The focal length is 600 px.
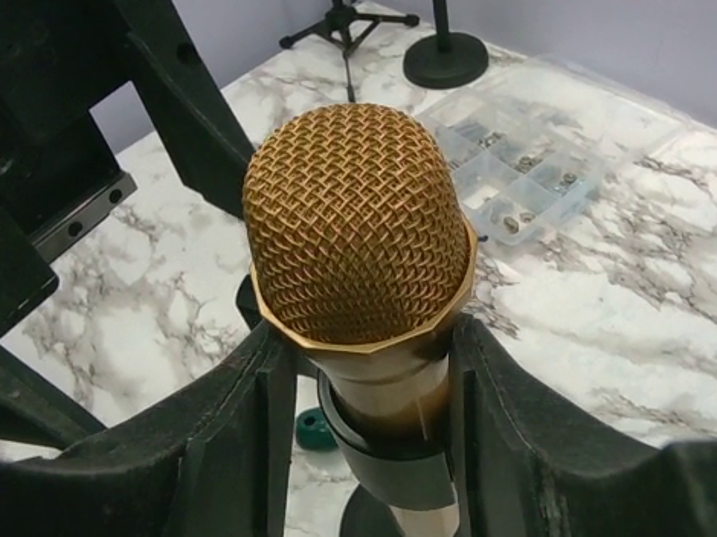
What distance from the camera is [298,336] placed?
4.75 inches

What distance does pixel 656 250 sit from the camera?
519 mm

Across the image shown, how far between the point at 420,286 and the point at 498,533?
50 millimetres

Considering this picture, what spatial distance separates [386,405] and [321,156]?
0.06 metres

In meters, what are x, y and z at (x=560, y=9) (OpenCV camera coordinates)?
(0.233, -0.299, 0.666)

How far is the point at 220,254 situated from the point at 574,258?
13.79 inches

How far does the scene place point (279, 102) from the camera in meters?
0.78

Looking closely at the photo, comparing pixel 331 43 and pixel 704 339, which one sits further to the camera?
pixel 331 43

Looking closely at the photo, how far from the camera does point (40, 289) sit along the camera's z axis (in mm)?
220

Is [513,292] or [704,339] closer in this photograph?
[704,339]

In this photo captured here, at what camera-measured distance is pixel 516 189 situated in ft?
1.83

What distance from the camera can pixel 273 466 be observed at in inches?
4.29

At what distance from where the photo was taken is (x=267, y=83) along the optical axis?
0.81 metres

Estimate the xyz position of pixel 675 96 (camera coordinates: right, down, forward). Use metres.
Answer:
(0.344, -0.186, 0.620)

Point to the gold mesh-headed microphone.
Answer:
(359, 243)

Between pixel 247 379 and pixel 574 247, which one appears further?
pixel 574 247

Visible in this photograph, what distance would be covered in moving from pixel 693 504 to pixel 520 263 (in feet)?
1.73

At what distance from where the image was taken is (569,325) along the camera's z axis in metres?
0.49
